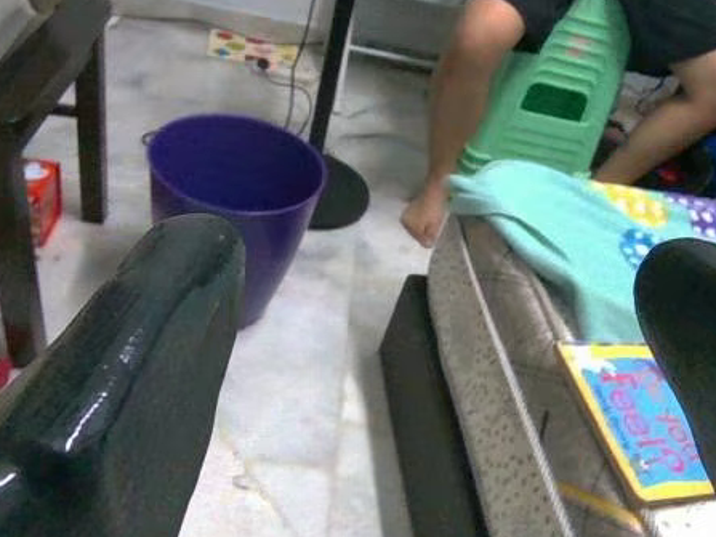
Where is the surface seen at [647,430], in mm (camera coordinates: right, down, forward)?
(281, 157, 627)

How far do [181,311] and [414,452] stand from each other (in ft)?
3.100

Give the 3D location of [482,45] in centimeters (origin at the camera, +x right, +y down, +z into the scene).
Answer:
(24.4, -43.8, 124.3)

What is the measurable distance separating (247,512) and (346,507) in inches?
5.69

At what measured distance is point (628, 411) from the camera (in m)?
0.637

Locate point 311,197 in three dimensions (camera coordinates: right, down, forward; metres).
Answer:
(-0.073, -0.112, 1.029)

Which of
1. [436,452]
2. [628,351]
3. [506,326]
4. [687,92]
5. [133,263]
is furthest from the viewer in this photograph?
[687,92]

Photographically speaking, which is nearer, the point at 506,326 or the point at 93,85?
the point at 506,326

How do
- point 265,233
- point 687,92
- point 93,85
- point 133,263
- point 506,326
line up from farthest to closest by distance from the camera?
point 687,92
point 93,85
point 265,233
point 506,326
point 133,263

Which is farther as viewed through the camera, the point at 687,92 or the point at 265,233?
the point at 687,92

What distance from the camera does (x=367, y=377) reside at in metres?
1.192

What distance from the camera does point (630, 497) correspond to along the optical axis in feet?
1.887

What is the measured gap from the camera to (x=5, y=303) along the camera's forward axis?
0.963 m

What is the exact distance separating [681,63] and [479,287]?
879 mm

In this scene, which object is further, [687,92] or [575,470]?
[687,92]

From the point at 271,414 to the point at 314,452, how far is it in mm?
96

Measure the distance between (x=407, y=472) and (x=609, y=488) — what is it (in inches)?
17.06

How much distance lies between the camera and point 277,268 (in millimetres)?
1116

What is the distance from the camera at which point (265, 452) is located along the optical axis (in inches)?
40.80

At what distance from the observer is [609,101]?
1.483 meters

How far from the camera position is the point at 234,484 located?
3.234 feet

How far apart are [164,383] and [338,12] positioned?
4.341ft

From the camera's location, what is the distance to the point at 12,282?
0.938m
